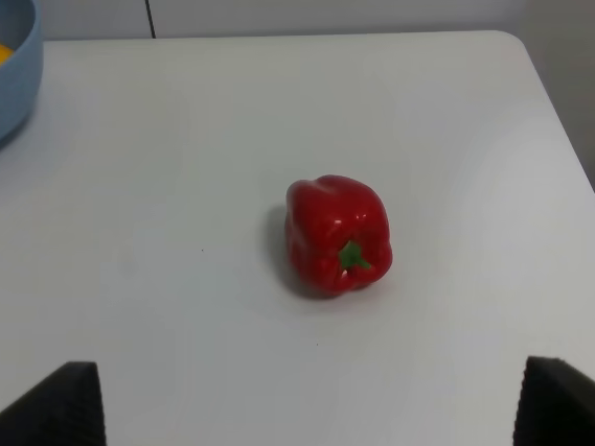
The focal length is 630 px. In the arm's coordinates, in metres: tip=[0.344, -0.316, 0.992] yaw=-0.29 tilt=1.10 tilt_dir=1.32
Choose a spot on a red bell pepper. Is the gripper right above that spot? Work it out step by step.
Red bell pepper: pixel (338, 244)
Where the gripper would land: below the picture
Error right in the picture: about 0.007 m
Error up in the picture: about 0.232 m
Picture right, in the arm's axes = (cos(yaw), sin(yaw)) = (cos(-0.29), sin(-0.29)) = (0.958, -0.286)
Picture up, in the arm's axes = (-sin(yaw), cos(yaw)) = (0.286, 0.958)
Move = error right * picture right + error up * picture up = 0.007 * (0.958, -0.286) + 0.232 * (0.286, 0.958) = (0.073, 0.220) m
Target = tip + move = (0.344, -0.316) + (0.073, 0.220) = (0.417, -0.096) m
Distance to move = sqrt(0.073^2 + 0.220^2) = 0.232 m
Lined up (within 0.02 m)? 0.232 >= 0.02, so no
